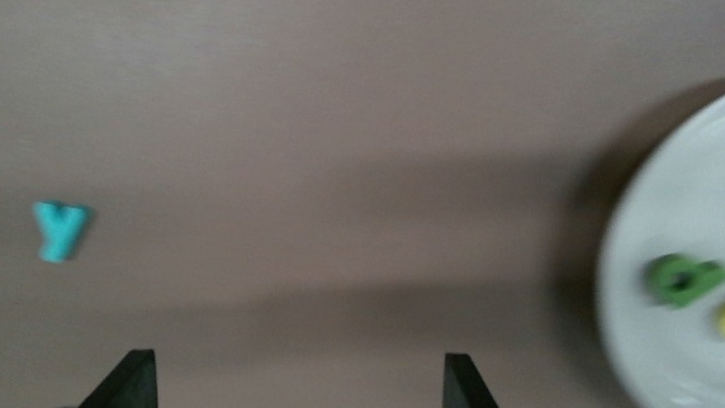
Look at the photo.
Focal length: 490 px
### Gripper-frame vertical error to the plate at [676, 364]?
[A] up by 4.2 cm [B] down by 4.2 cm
B

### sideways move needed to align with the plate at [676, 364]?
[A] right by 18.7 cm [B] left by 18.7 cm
A

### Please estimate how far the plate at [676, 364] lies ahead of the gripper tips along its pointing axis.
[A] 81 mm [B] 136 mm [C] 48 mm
A

